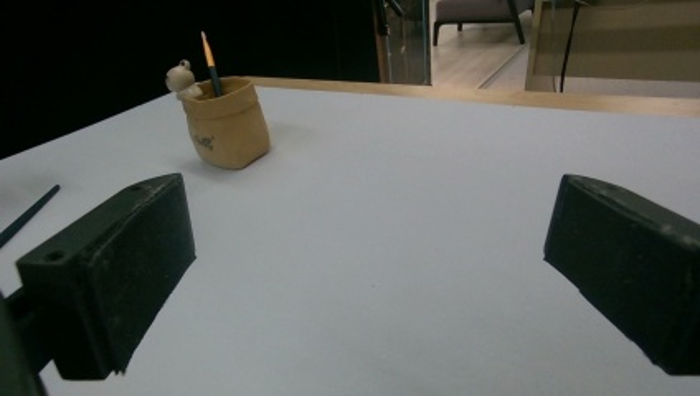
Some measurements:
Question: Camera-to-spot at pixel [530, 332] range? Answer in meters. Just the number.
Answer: 0.172

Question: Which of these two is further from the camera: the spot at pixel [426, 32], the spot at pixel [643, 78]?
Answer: spot at pixel [426, 32]

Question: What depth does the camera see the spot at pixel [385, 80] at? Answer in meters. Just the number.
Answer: 1.700

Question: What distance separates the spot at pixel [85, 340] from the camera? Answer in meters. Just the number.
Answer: 0.058

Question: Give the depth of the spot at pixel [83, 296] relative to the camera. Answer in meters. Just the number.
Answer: 0.057

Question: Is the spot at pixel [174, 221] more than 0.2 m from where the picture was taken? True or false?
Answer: False.

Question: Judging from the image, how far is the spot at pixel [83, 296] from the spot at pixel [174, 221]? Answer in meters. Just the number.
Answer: 0.028

